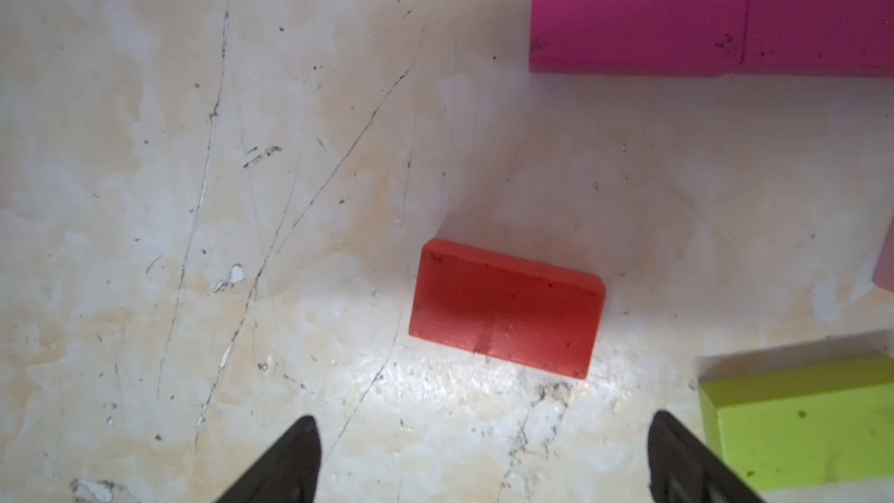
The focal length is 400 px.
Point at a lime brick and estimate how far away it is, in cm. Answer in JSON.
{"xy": [822, 421], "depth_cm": 12.5}
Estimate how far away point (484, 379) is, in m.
0.151
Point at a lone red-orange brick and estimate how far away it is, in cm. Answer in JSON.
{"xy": [508, 306], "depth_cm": 13.1}
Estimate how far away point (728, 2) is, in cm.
11.3
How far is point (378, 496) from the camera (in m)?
0.161
